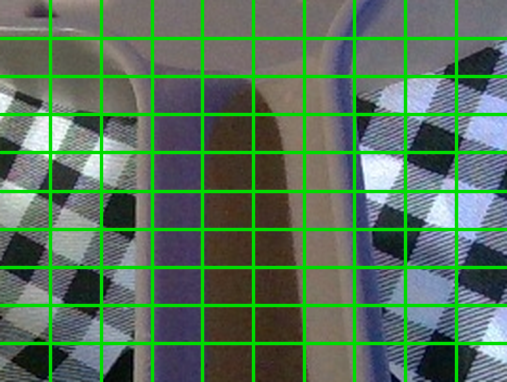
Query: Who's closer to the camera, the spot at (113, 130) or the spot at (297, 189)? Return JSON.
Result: {"estimate": "spot at (297, 189)"}
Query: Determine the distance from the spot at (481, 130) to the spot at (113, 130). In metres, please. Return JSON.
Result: {"estimate_m": 0.09}
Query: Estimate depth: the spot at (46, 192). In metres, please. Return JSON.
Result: {"estimate_m": 0.19}
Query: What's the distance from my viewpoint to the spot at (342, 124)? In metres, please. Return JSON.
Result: {"estimate_m": 0.09}
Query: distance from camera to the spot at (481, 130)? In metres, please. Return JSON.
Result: {"estimate_m": 0.17}
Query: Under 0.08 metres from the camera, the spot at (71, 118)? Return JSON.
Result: {"estimate": false}
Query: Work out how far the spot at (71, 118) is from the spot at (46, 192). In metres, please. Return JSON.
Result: {"estimate_m": 0.02}
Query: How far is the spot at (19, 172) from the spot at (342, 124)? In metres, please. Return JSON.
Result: {"estimate_m": 0.13}
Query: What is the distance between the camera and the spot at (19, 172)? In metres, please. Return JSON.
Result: {"estimate_m": 0.20}
